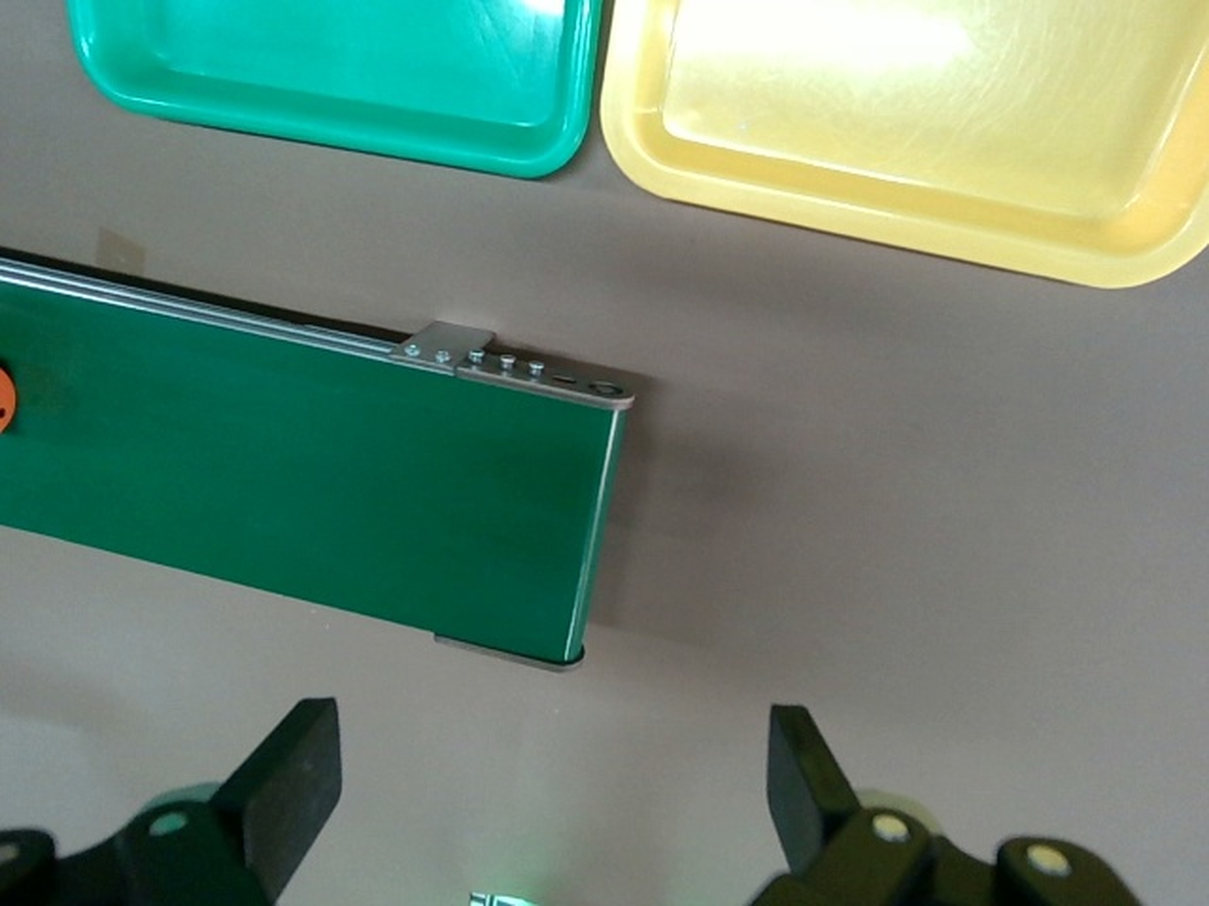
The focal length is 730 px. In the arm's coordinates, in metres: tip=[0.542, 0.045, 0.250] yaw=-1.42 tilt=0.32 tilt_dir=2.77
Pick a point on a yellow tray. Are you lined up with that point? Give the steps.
Yellow tray: at (1026, 136)
Going straight down, the gripper lands at: (659, 389)
Error right in the image ≈ 0.161 m
Error up in the image ≈ 0.124 m
Image right, in the arm's axes = (cos(yaw), sin(yaw)) = (cos(-1.42), sin(-1.42)) = (0.150, -0.989)
Image up, in the arm's axes = (-sin(yaw), cos(yaw)) = (0.989, 0.150)
Move = error right × image right + error up × image up = 0.161 × (0.150, -0.989) + 0.124 × (0.989, 0.150) = (0.147, -0.141) m
New position = tip + move = (0.542, 0.045) + (0.147, -0.141) = (0.689, -0.096) m
Distance to move = √(0.147² + (-0.141)²) = 0.204 m
Lined up (within 0.02 m)? 0.204 ≥ 0.02, so no
